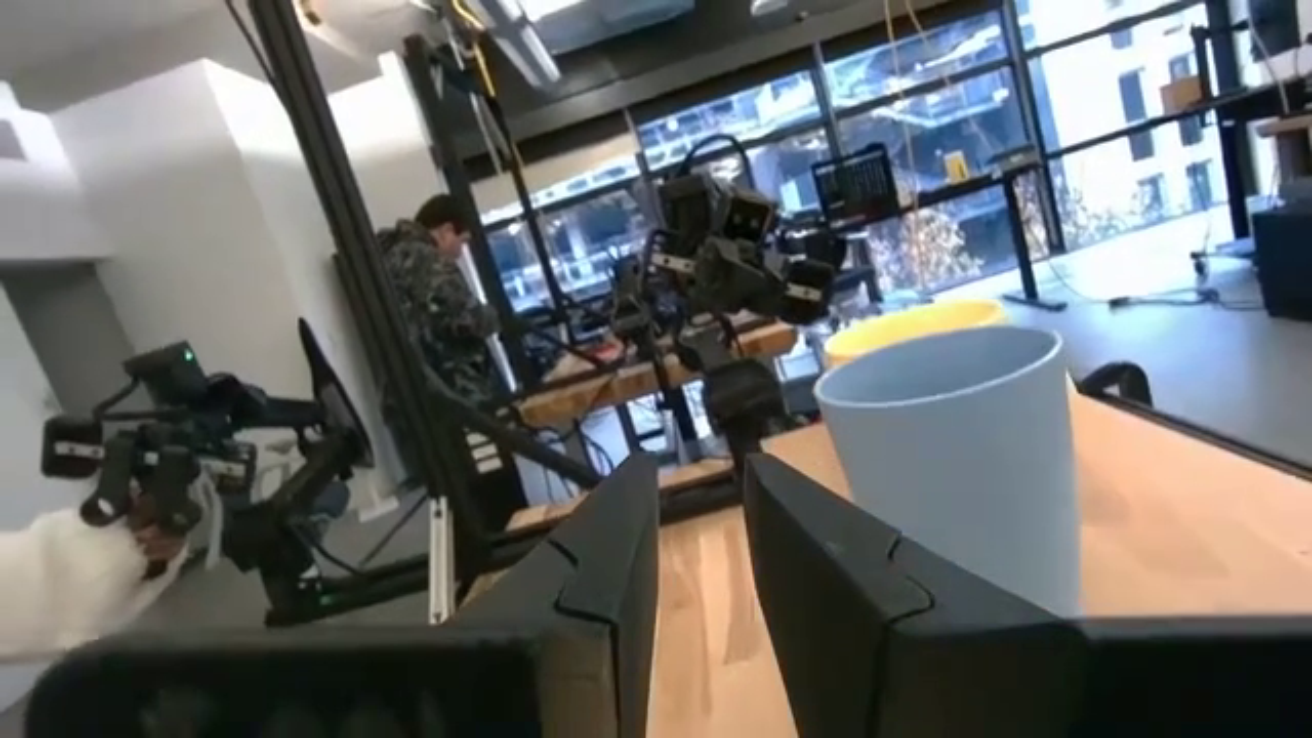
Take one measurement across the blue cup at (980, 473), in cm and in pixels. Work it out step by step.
Real size: about 6.5 cm
Edges: (850, 484), (1075, 466)
Size in pixels = sqrt((1075 - 850)^2 + (484 - 466)^2) = 226 px
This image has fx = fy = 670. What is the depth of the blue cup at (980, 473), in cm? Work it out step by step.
Depth = focal length * real size / size in pixels = 670 * 6.5 / 226 = 19.3 cm
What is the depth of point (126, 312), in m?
3.61
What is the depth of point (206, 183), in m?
3.51
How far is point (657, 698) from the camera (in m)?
0.49
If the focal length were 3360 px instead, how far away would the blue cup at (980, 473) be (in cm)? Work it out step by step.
Depth = focal length * real size / size in pixels = 3360 * 6.5 / 226 = 96.6 cm
